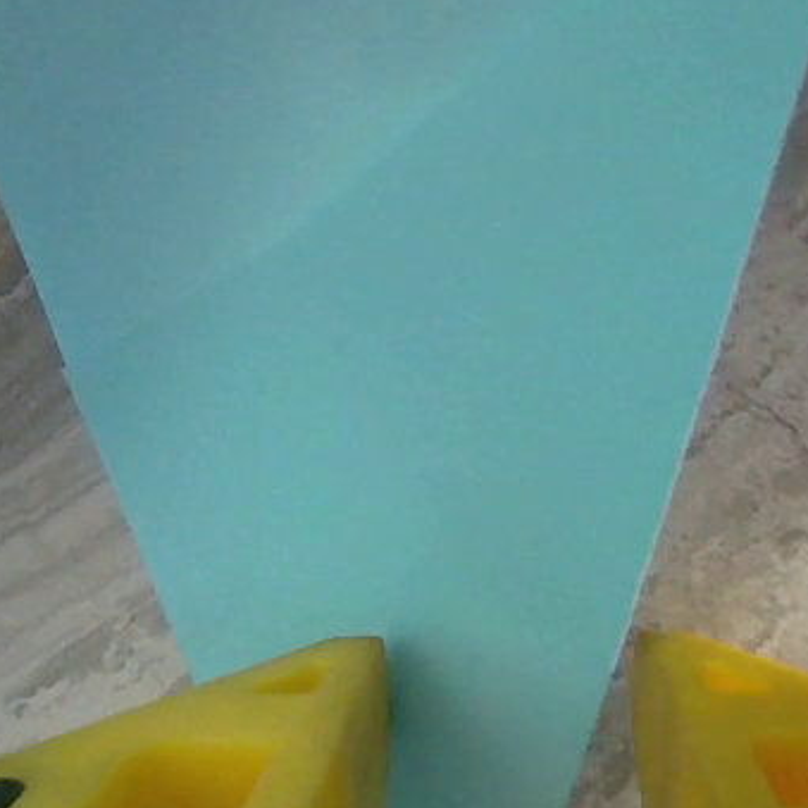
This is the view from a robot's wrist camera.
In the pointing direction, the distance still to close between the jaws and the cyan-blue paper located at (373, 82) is 4.1 cm.
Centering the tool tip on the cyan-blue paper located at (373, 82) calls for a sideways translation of 1.6 cm to the left.
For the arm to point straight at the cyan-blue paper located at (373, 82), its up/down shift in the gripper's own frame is 5.1 cm up.
